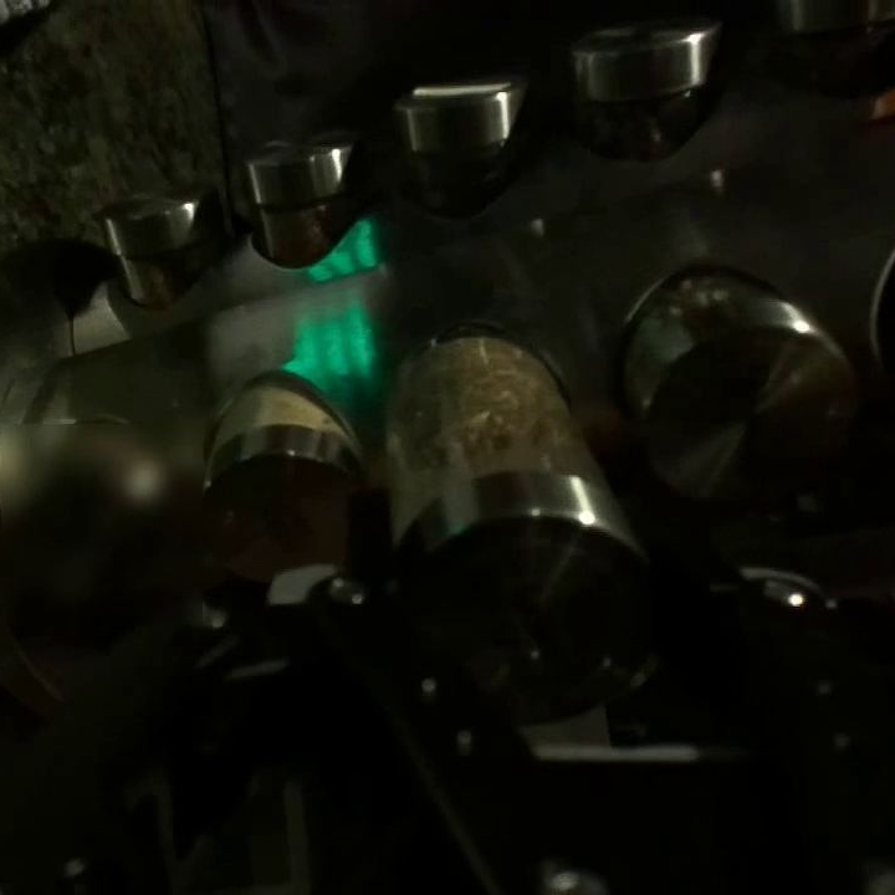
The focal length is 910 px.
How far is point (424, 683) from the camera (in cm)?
9.8
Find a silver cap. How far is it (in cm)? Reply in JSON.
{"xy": [638, 60], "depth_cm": 26.6}
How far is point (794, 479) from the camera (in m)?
0.219
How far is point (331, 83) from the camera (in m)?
0.703
